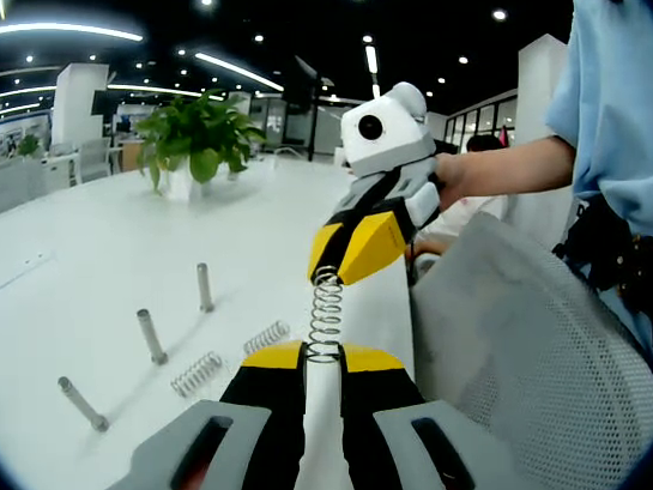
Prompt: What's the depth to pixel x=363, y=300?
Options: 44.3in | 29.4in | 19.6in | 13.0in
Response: 13.0in

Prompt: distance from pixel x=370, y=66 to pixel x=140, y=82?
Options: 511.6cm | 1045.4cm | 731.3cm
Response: 511.6cm

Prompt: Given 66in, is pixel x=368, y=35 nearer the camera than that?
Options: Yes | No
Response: No

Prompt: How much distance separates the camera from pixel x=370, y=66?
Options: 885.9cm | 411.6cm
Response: 411.6cm

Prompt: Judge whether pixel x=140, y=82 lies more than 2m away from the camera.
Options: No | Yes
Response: Yes

